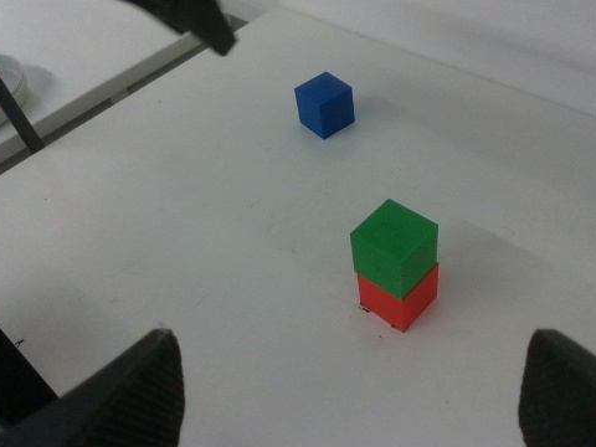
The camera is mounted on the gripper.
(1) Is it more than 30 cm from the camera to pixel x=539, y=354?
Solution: no
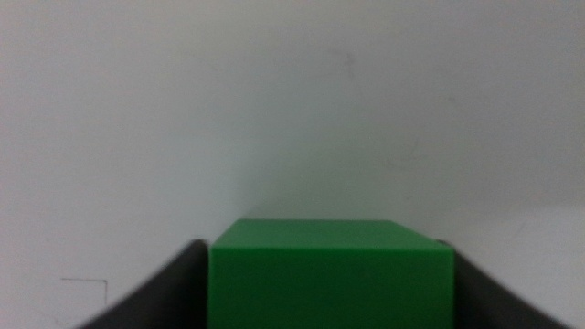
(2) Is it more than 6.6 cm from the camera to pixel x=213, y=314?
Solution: yes
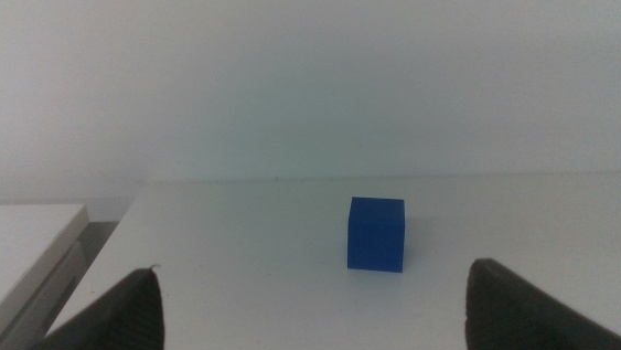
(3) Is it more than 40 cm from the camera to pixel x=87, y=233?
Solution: yes
